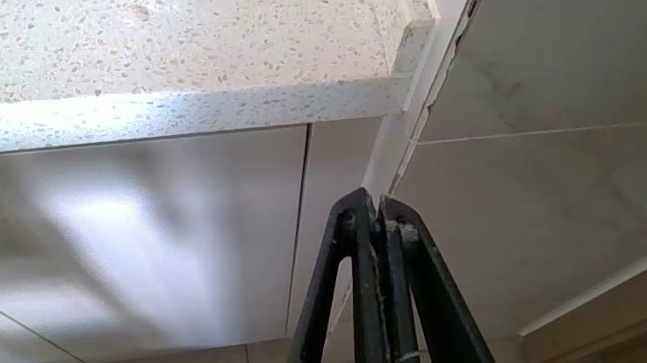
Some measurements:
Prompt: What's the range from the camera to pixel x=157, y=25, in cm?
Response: The depth is 31.4 cm.

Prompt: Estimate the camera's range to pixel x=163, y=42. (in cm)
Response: Depth: 30.9 cm.

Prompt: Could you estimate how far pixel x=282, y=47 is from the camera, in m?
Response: The depth is 0.313 m.

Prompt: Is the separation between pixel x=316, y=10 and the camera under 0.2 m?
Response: no

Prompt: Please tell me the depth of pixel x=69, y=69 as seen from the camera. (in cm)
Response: Roughly 29.8 cm.

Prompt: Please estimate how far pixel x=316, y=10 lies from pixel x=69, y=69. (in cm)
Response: Around 13.4 cm, point to point.

